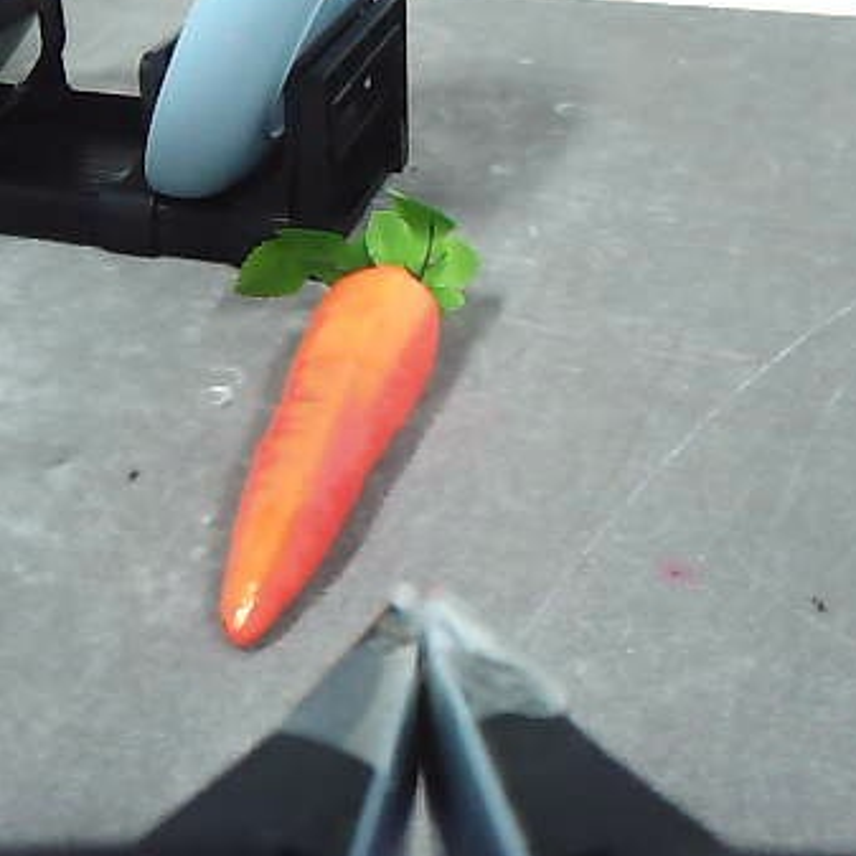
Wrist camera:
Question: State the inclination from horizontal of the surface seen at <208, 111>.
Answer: Approx. 64 deg.

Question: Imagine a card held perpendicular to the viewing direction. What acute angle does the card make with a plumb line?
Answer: Approx. 37 deg.

